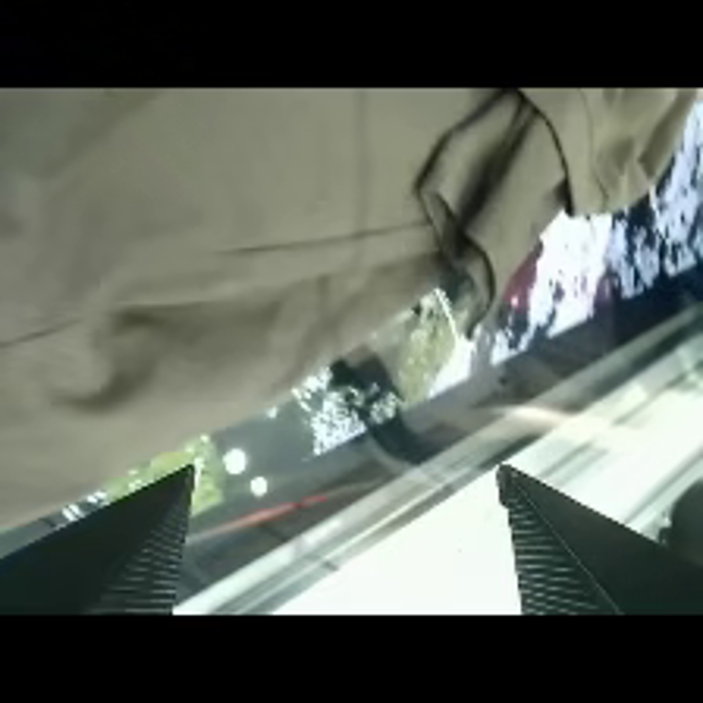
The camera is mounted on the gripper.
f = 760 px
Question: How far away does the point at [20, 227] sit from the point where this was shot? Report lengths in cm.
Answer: The point at [20, 227] sits about 25.3cm away.

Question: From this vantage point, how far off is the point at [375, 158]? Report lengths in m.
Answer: Roughly 0.336m.

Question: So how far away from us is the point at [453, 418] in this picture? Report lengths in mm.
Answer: I'd estimate 430mm.

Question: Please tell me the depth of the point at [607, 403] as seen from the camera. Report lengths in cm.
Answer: Maybe 54.1cm.

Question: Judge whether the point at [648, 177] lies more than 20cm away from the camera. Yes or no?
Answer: yes

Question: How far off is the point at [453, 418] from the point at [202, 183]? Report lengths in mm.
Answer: About 210mm, straight-line.

